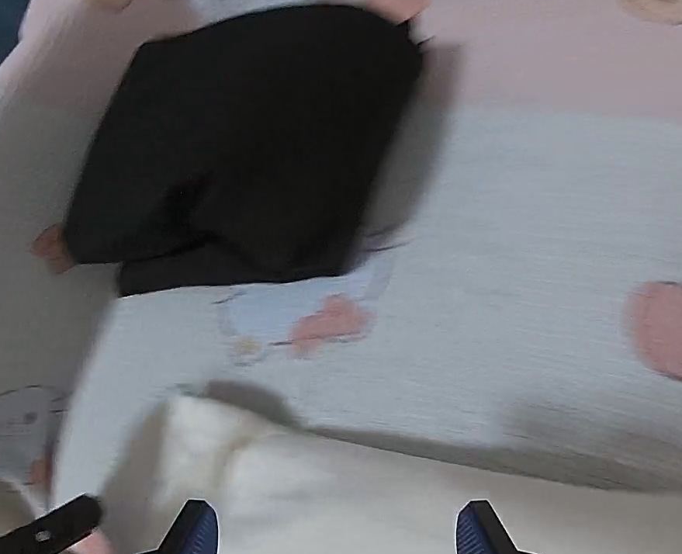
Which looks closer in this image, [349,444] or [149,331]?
[349,444]

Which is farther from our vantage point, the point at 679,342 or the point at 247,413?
the point at 247,413

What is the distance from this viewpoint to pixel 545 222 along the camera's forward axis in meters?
0.218

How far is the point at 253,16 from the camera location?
10.91 inches

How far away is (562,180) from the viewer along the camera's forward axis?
0.224m

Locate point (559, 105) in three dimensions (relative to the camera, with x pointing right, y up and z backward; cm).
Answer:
(12.5, 10.6, -24.9)

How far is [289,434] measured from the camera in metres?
0.233

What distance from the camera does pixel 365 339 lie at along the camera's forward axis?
0.241 m

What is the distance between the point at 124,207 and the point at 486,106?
0.743 ft

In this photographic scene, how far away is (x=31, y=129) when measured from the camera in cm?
31.2

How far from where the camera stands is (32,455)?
33.0 cm

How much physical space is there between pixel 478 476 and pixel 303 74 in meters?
0.216

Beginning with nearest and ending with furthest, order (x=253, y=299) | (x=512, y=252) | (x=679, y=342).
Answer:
(x=679, y=342) < (x=512, y=252) < (x=253, y=299)

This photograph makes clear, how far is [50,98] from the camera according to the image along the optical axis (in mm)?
318

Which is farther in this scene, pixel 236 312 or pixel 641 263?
pixel 236 312

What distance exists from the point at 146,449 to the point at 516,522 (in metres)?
0.242

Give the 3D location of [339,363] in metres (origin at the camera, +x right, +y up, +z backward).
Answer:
(-0.001, -0.044, -0.243)

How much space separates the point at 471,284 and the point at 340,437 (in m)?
0.097

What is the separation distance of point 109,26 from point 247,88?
8.24 inches

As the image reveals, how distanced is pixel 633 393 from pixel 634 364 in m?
0.012

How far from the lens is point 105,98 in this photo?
349 millimetres

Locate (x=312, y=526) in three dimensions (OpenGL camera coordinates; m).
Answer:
(-0.013, -0.109, -0.191)

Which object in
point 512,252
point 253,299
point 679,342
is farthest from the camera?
point 253,299
